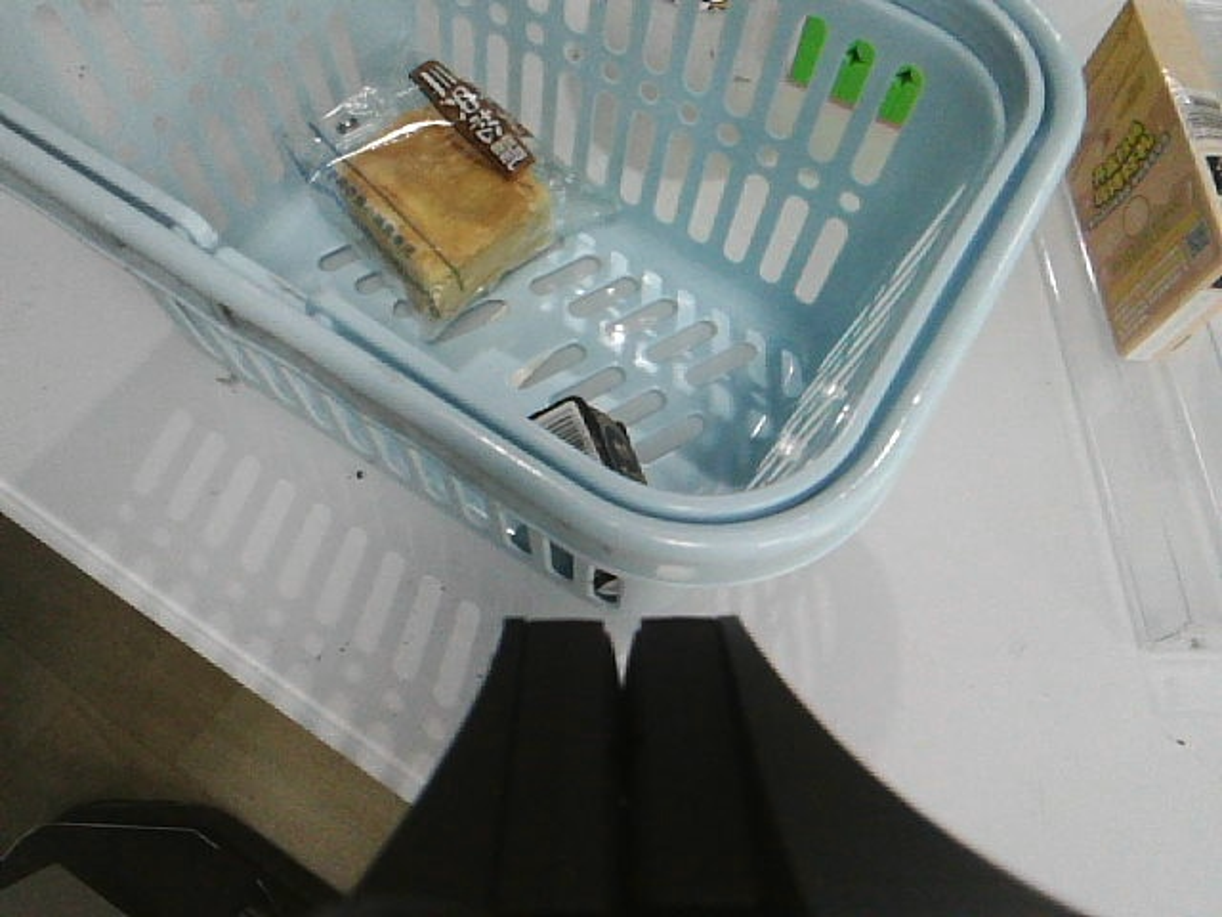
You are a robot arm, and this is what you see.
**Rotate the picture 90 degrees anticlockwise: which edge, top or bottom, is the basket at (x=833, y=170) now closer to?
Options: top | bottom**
top

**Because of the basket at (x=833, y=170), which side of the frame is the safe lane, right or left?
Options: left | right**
left

